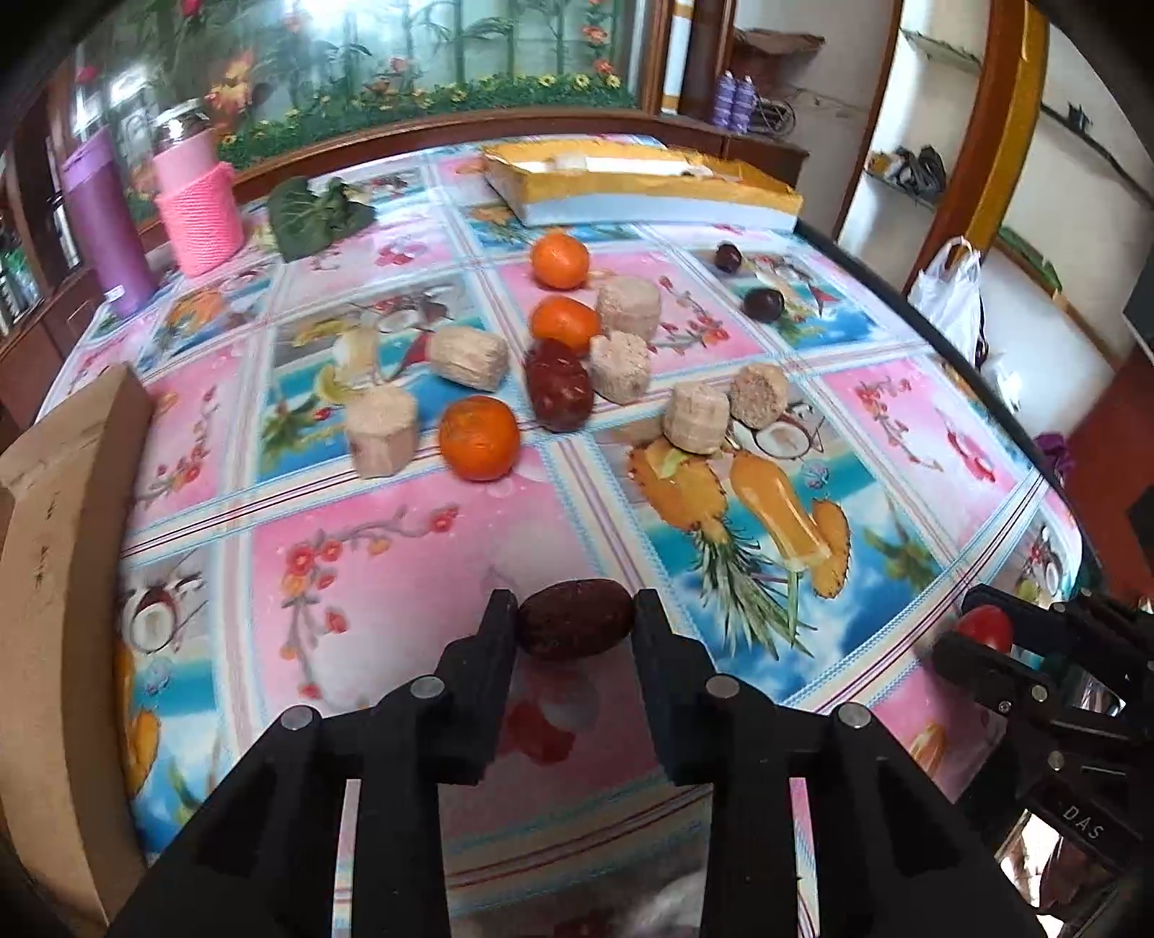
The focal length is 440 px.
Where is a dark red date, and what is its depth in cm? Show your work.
Location: (577, 628)
Opposite edges: (569, 581), (582, 658)
Apparent size = sqrt((582 - 569)^2 + (658 - 581)^2) = 78 px
Actual size: about 2.1 cm
Depth = focal length * actual size / apparent size = 440 * 2.1 / 78 = 11.8 cm
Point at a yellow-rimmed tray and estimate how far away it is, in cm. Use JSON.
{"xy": [635, 181], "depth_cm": 28.5}
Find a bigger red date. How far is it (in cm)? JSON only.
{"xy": [556, 385], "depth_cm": 16.5}
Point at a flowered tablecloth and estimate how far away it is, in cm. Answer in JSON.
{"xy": [404, 576], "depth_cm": 13.9}
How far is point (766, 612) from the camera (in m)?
0.138
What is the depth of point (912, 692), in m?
0.118
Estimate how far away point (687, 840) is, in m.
0.093
